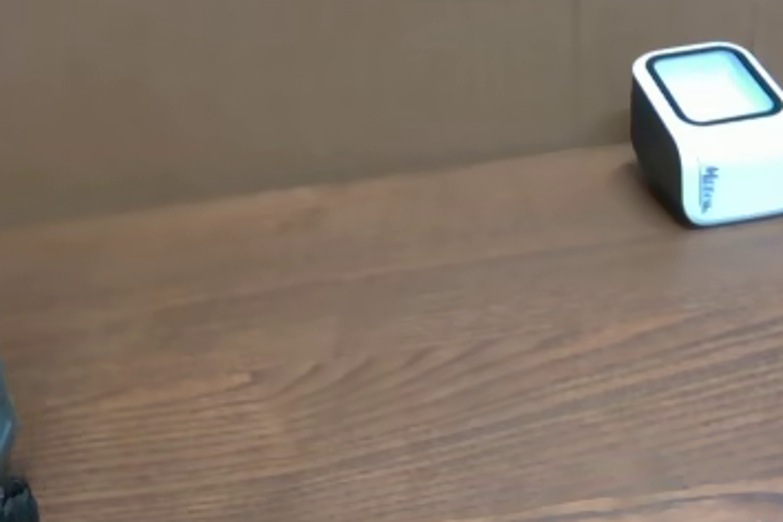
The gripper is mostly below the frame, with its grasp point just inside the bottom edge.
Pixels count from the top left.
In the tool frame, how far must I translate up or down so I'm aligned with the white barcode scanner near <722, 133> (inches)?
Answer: The gripper should go 2.3 in down.
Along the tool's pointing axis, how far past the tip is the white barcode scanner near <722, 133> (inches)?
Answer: Around 15.2 in forward.
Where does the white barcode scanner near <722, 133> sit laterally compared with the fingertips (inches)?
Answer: That's 8.1 in to the right.
